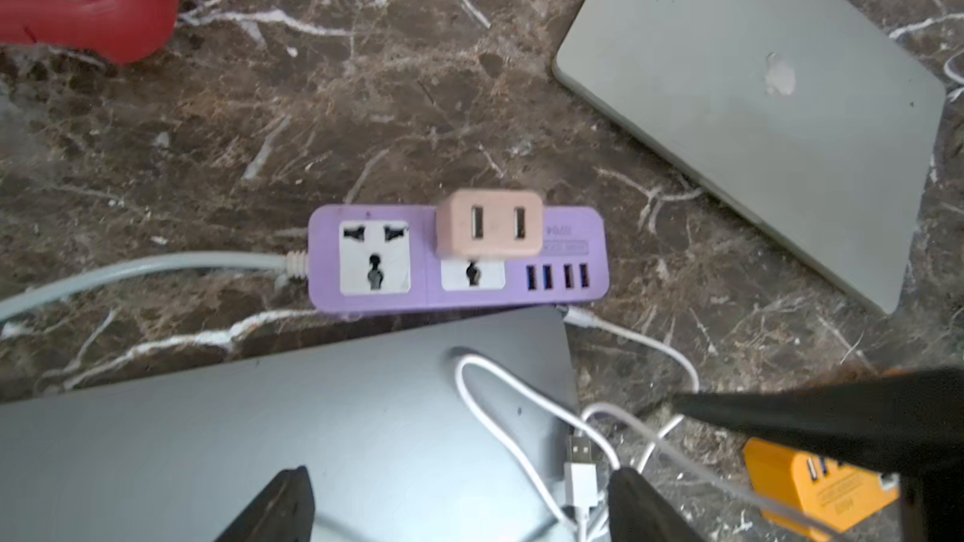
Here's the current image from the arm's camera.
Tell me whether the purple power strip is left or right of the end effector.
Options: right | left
right
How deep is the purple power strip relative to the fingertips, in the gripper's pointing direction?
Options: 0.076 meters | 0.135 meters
0.135 meters
